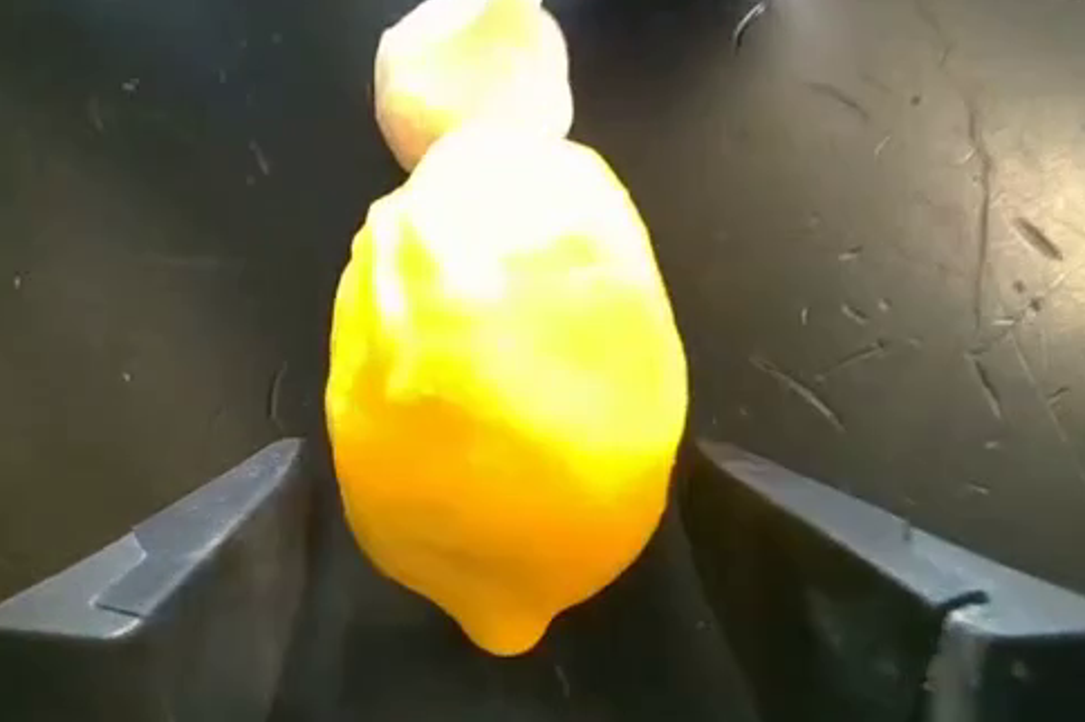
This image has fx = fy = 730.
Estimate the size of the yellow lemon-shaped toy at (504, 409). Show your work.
True size ≈ 6.8 cm
Edge pixels: (484, 648), (529, 130)
Apparent size = √((529 - 484)² + (648 - 130)²) = 520 px
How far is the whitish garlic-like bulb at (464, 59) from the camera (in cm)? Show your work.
True size ≈ 3.4 cm
Edge pixels: (374, 80), (562, 38)
Apparent size = √((562 - 374)² + (80 - 38)²) = 193 px
Distance = focal length · true size / apparent size = 730 · 3.4 / 193 = 12.9 cm
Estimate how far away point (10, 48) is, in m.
0.144
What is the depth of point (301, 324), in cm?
12.8
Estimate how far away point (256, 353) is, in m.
0.126
